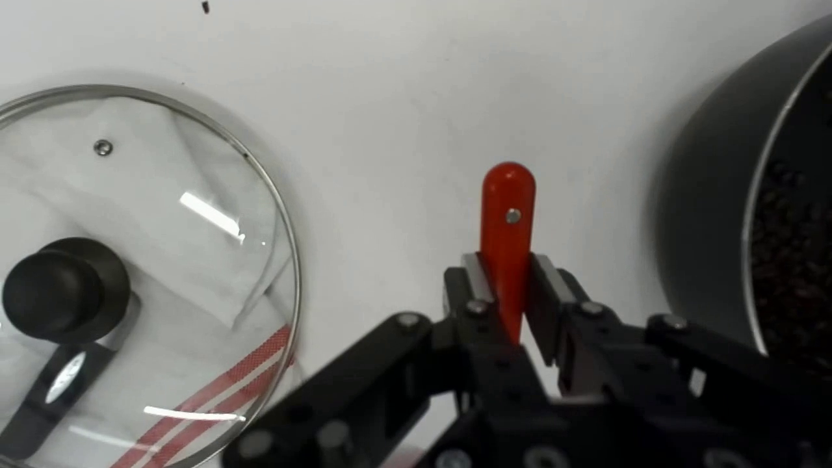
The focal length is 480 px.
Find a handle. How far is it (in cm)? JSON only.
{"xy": [79, 361], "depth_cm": 28.9}
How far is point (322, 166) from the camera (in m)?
0.303
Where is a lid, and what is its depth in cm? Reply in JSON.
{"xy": [151, 267], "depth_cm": 27.7}
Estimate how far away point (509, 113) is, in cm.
30.1
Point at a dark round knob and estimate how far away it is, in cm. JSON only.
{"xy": [53, 290], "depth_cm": 23.5}
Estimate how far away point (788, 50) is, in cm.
23.0
